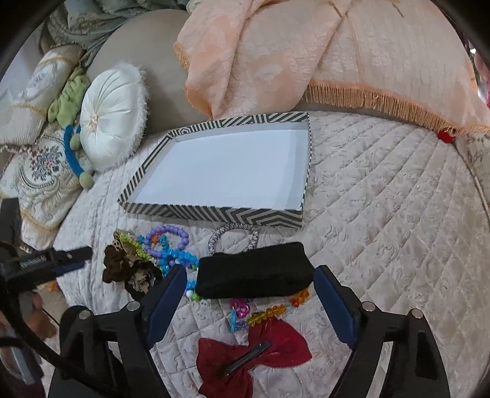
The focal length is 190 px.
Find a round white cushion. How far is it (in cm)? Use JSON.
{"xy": [113, 115], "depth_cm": 39.4}
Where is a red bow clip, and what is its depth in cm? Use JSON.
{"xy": [288, 350], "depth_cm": 12.6}
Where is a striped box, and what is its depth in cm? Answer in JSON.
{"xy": [286, 217], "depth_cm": 20.3}
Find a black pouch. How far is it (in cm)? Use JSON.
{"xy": [279, 270], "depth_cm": 15.1}
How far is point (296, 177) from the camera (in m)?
0.259
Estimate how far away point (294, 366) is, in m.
0.127
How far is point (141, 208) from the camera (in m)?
0.276
